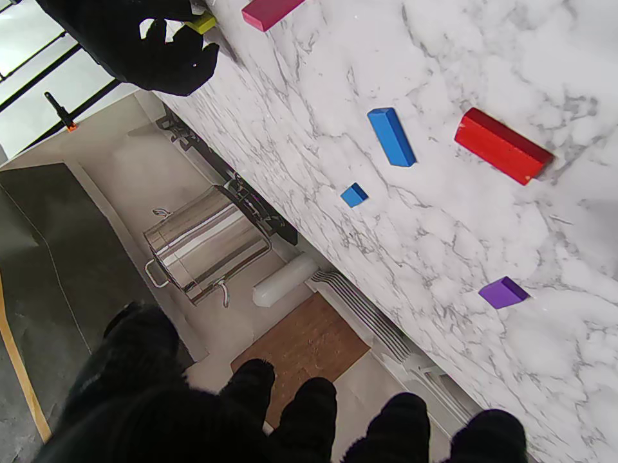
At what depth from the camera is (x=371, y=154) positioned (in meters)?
0.296

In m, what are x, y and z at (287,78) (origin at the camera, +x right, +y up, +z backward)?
(-0.020, 0.135, -0.315)

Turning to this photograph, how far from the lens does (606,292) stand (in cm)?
19.9

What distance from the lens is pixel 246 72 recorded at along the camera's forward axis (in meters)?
0.378

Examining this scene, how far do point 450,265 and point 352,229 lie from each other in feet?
0.554

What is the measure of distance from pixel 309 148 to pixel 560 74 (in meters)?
0.268

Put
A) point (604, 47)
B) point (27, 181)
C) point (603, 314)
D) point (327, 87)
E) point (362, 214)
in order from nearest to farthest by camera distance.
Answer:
point (604, 47)
point (603, 314)
point (327, 87)
point (362, 214)
point (27, 181)

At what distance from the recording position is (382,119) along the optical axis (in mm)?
238

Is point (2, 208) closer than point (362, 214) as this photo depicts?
No

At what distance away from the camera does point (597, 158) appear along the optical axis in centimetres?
15.2

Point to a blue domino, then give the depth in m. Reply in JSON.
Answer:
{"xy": [392, 136], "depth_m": 0.244}

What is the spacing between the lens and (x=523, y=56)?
14.7cm

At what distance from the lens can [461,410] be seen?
62.4 centimetres

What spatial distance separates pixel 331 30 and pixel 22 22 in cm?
522.9

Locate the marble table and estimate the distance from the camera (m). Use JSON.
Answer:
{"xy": [588, 77], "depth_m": 0.134}

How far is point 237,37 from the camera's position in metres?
0.334

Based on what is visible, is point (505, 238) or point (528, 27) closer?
point (528, 27)

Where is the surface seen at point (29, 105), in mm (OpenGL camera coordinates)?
(-2332, 1055, -2795)

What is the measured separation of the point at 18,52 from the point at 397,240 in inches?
188.56
